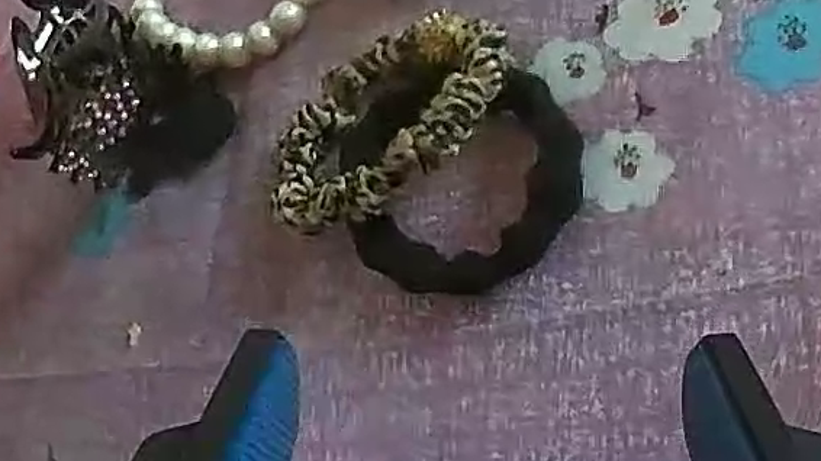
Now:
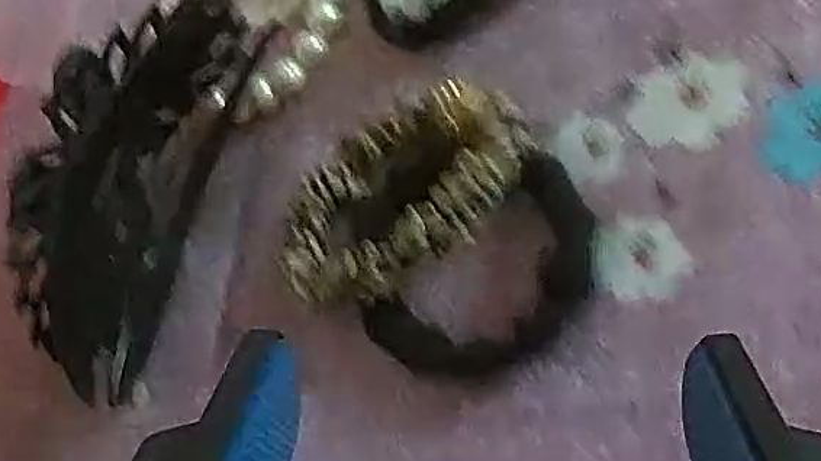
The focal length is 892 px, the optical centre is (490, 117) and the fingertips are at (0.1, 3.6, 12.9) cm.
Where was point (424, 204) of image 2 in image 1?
[416, 128]
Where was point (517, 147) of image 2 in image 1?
[501, 69]
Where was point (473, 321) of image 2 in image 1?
[462, 234]
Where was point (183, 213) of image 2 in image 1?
[172, 155]
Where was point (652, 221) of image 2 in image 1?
[635, 134]
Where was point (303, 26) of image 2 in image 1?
out of view
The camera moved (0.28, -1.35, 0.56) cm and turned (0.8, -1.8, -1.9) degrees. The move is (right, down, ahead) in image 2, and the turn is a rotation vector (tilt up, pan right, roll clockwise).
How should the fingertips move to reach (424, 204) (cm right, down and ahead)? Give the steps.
Match in image 1: (416, 128)
Lens distortion: small
Corrected for the turn = (416, 128) rotated by (-0.8, 1.8, 1.9) degrees = (444, 138)
Shift in y = 138 − 204 = -66 px
Pixels from centre = 138 − 117 = 21 px
Depth = (focal length × move down − pixels from centre × move ahead) / shift = (892 × (-1.35) − 21 × 0.56) / (-66) = (-1204.2 − 11.76) / (-66) = -1215.96 / (-66) = 18.4 cm
Right of the camera = (x − centre x) × depth / focal length = (424 − 490) × 18.4 / 892 = -1.4 cm
Down from the camera = (y − centre y) × depth / focal length = (204 − 117) × 18.4 / 892 = 1.8 cm
From the fingertips = (right, down, depth) − fingertips = (-1.4, 1.8, 18.4) − (0.1, 3.6, 12.9) = (-1.5, -1.8, 5.5) cm
Is that point where the fingertips would close? no
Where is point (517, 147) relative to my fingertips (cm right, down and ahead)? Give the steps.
Match in image 1: (501, 69)
Lens distortion: small
Corrected for the turn = (501, 69) rotated by (-0.8, 1.8, 1.9) degrees = (530, 82)
Shift in y = 82 − 147 = -65 px
Pixels from centre = 82 − 117 = -35 px
Depth = (focal length × move down − pixels from centre × move ahead) / shift = (892 × (-1.35) − (-35) × 0.56) / (-65) = (-1204.2 − (-19.6)) / (-65) = -1184.6 / (-65) = 18.2 cm
Right of the camera = (x − centre x) × depth / focal length = (517 − 490) × 18.2 / 892 = 0.6 cm
Down from the camera = (y − centre y) × depth / focal length = (147 − 117) × 18.2 / 892 = 0.6 cm
From the fingertips = (right, down, depth) − fingertips = (0.6, 0.6, 18.2) − (0.1, 3.6, 12.9) = (0.5, -3.0, 5.3) cm
Is that point where the fingertips would close? no
